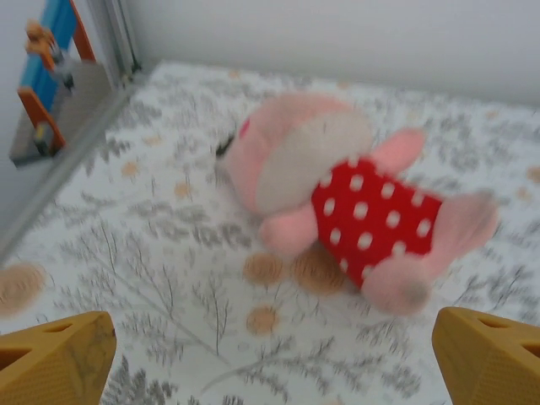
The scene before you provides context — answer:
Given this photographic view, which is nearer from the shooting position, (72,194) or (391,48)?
(72,194)

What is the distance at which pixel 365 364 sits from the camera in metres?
0.208

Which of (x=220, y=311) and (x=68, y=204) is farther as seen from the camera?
(x=68, y=204)

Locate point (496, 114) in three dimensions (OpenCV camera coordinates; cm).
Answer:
(27.4, -10.5, 39.1)

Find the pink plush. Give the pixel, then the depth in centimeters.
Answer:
(337, 202), 21.7 centimeters

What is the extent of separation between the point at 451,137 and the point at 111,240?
0.353m

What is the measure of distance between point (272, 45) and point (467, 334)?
1.497 feet

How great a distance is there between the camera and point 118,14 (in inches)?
17.10

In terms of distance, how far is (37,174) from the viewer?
1.172 feet

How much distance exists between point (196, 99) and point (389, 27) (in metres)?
0.258

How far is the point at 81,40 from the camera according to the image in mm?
400

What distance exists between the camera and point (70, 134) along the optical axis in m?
0.402

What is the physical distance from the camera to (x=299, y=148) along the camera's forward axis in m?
0.226

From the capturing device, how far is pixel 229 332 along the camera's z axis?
0.218 metres

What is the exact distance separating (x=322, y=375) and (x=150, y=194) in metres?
0.199

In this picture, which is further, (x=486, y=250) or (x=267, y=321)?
(x=486, y=250)

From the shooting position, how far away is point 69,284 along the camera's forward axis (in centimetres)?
23.6

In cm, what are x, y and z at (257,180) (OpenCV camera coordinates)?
(-0.6, -1.6, 23.3)
